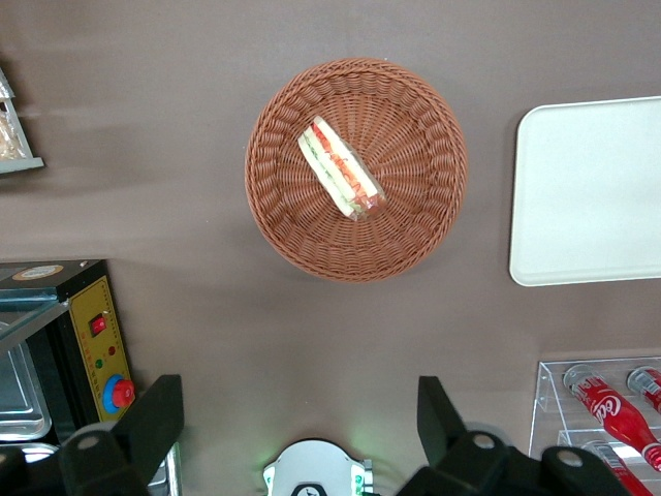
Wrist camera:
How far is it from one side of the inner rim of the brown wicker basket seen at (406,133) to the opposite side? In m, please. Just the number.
0.275

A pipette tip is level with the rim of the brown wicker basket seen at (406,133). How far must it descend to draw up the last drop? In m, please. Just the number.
0.045

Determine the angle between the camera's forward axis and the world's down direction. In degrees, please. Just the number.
17

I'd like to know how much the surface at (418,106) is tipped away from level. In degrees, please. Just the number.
64

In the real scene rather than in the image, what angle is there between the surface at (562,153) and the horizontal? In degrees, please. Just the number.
0

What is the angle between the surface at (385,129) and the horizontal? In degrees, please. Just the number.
4

